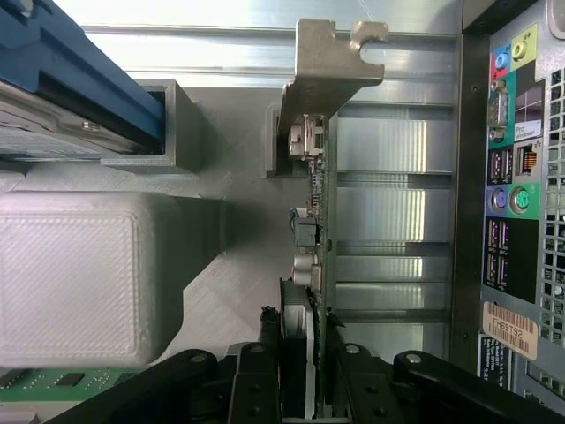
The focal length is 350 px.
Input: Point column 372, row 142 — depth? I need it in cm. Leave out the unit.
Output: 20.0
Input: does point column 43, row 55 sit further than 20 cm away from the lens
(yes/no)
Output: No
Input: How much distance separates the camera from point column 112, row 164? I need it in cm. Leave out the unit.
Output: 15.2
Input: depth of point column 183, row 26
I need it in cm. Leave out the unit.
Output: 19.5
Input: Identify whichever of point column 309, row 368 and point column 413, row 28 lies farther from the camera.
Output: point column 413, row 28
